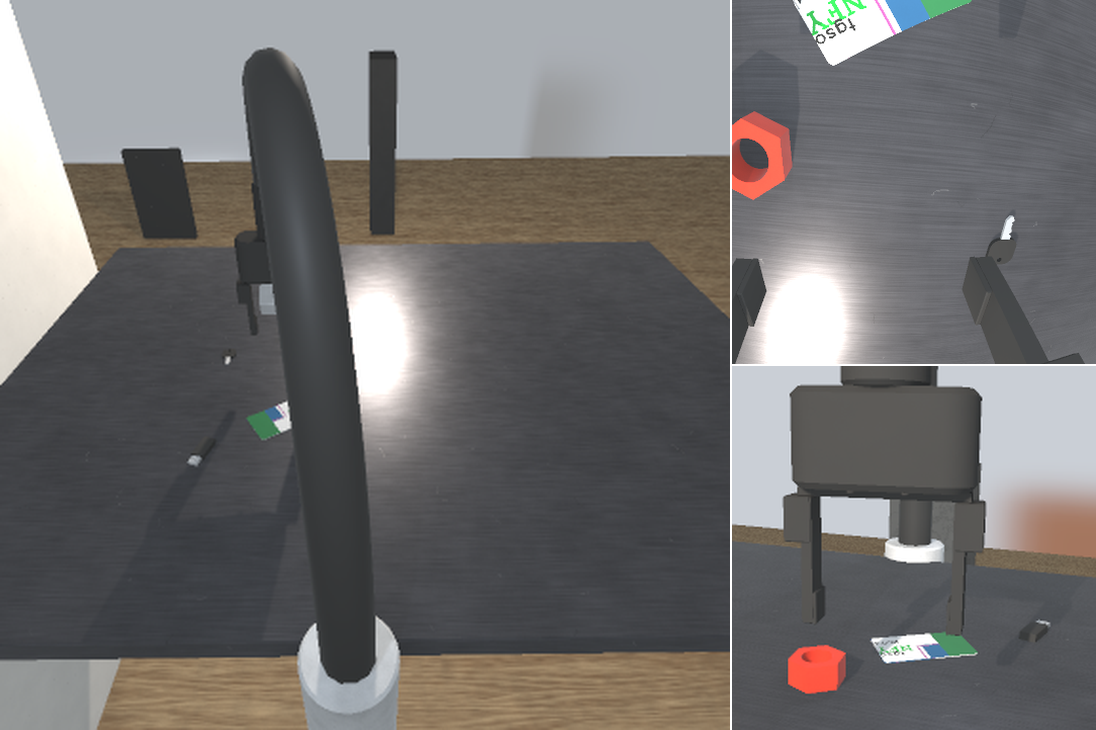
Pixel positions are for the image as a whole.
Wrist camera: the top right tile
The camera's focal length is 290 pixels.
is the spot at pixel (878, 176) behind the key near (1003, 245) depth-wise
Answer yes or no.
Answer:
No.
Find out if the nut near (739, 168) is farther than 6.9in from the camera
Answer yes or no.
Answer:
No.
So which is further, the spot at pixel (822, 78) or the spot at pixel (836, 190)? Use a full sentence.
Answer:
Between the spot at pixel (822, 78) and the spot at pixel (836, 190), the one lying at greater depth is the spot at pixel (836, 190).
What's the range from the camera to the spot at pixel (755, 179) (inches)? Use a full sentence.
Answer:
The spot at pixel (755, 179) has a depth from the camera of 5in.
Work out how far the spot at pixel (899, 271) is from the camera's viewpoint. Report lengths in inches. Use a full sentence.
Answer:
Relative to the camera, the spot at pixel (899, 271) sits at a depth of 8in.
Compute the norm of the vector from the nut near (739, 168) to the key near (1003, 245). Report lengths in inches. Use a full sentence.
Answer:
The distance separating the nut near (739, 168) and the key near (1003, 245) is roughly 7in.
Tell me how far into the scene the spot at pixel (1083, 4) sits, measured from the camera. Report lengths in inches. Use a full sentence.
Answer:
Seen from the camera, the spot at pixel (1083, 4) lies at a depth of 6in.
